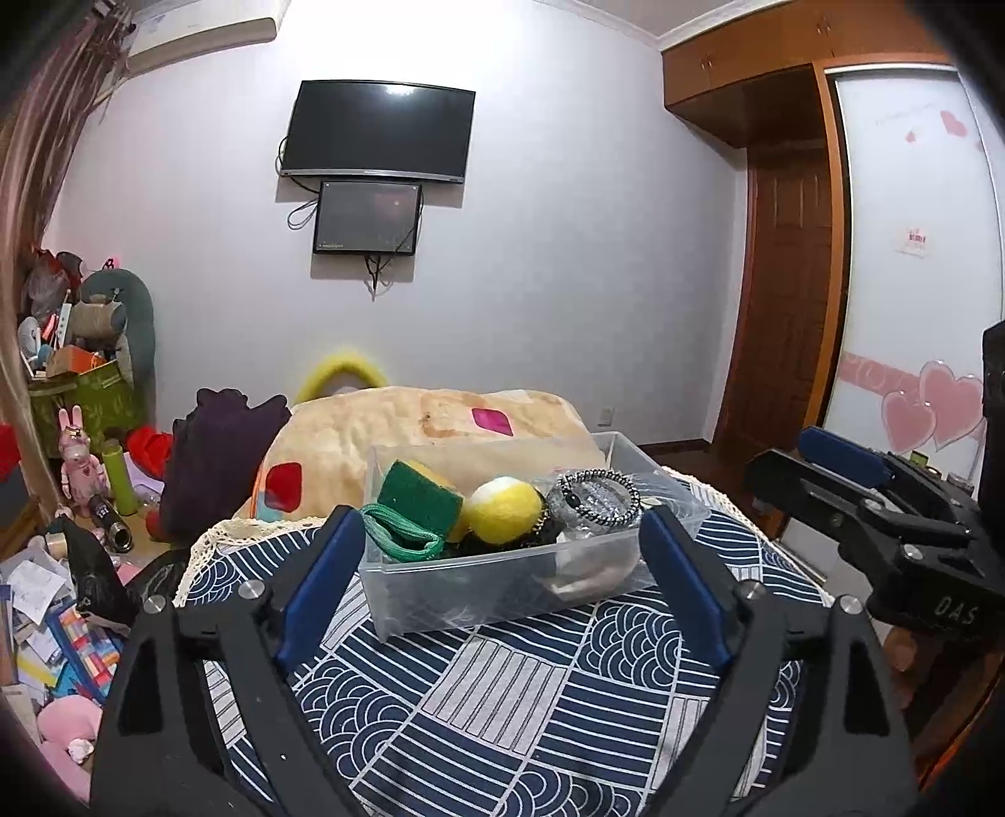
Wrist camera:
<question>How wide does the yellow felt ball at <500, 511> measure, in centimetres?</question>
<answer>about 4.9 centimetres</answer>
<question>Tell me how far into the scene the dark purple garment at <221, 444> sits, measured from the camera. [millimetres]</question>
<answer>about 589 millimetres</answer>
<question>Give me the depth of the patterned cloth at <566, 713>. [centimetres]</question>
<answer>about 18.0 centimetres</answer>
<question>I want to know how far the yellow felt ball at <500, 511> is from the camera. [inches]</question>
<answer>about 9.2 inches</answer>
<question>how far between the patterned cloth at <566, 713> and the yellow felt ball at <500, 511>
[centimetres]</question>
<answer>about 14.0 centimetres</answer>
